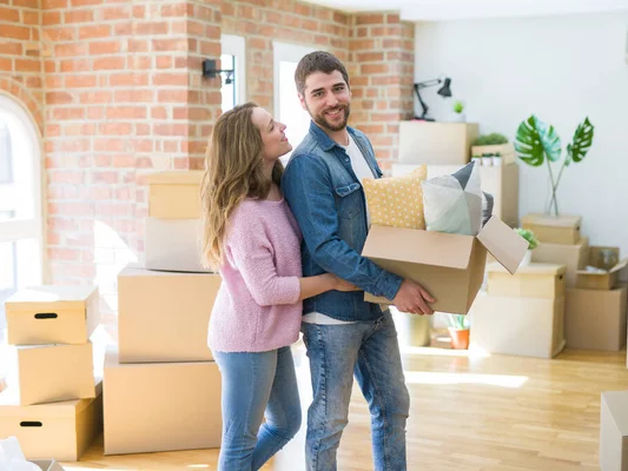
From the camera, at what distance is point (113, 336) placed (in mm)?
4676

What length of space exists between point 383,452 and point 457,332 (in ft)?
9.39

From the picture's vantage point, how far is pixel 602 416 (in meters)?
3.32

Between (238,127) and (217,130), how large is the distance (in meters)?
0.06

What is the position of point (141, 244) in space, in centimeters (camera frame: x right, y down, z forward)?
(-90, 5, 457)

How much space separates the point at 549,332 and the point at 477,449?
67.7 inches

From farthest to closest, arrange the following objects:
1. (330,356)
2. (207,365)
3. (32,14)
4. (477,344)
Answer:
(477,344), (32,14), (207,365), (330,356)

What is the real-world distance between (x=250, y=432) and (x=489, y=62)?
4406 mm

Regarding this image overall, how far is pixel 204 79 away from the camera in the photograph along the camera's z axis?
446cm

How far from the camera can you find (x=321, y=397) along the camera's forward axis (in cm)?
245

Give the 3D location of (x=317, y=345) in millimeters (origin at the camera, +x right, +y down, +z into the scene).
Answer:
(10, 310, 2463)

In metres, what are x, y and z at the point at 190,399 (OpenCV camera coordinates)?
(-0.51, 0.68, 3.62)

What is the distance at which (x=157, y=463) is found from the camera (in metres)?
3.52

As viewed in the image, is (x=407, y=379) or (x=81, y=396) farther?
(x=407, y=379)

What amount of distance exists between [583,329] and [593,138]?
1.34 m

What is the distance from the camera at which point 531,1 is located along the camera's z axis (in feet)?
18.8

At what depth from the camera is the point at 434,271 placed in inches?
94.0

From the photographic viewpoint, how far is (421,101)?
6311 millimetres

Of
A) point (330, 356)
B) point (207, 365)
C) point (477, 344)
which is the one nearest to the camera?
point (330, 356)

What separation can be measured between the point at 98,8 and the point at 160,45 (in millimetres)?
433

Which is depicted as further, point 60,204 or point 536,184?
point 536,184

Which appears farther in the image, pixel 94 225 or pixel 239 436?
pixel 94 225

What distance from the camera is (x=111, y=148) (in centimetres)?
457
